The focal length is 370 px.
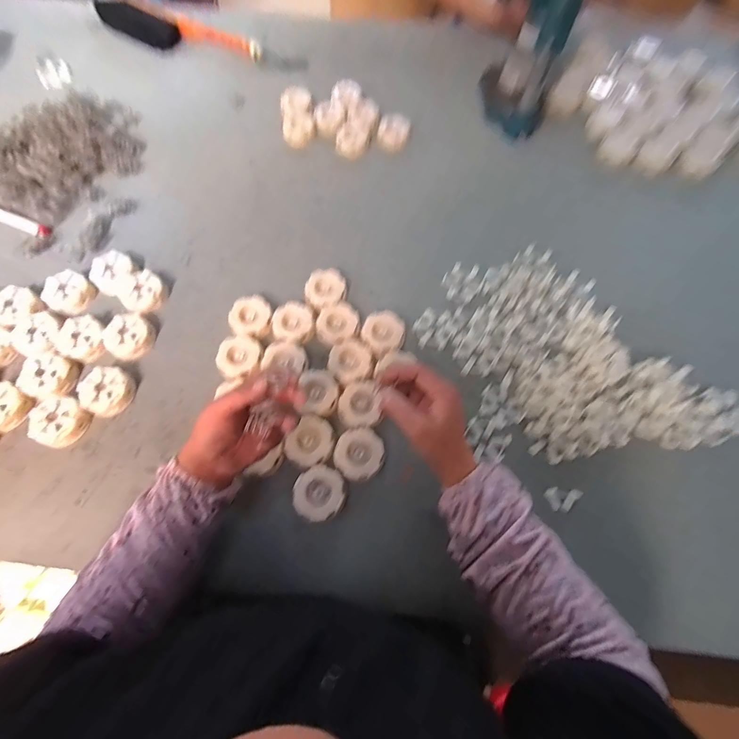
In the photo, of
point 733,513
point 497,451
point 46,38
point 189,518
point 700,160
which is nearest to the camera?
point 189,518

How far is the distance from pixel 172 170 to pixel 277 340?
1.382ft

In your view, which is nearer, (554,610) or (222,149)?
(554,610)

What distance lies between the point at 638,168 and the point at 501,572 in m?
0.745

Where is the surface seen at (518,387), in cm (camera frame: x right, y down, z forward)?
(20.5, 2.4, 50.5)

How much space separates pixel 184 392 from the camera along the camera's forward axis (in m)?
0.506

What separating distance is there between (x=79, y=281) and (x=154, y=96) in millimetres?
493

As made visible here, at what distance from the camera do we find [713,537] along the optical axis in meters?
0.526

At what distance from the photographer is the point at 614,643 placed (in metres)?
0.323

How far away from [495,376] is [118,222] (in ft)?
2.204

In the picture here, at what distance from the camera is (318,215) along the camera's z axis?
64.6 centimetres

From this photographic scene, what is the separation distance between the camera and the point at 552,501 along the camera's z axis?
1.473 ft

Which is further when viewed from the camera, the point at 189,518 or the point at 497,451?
the point at 497,451

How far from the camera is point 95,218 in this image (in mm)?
616

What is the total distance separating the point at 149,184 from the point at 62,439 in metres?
0.466

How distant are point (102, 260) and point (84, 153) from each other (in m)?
0.238

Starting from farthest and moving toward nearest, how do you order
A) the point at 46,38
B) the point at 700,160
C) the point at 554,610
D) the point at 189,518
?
the point at 46,38, the point at 700,160, the point at 189,518, the point at 554,610

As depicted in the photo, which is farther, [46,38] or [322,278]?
[46,38]

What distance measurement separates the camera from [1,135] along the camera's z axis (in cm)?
66.4

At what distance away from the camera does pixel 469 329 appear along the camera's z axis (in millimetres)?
541

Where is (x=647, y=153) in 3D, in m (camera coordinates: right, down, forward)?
(0.505, -0.391, 0.664)

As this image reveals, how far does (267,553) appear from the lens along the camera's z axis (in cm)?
43.4

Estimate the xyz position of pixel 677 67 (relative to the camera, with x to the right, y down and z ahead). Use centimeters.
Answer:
(62.9, -61.8, 74.9)
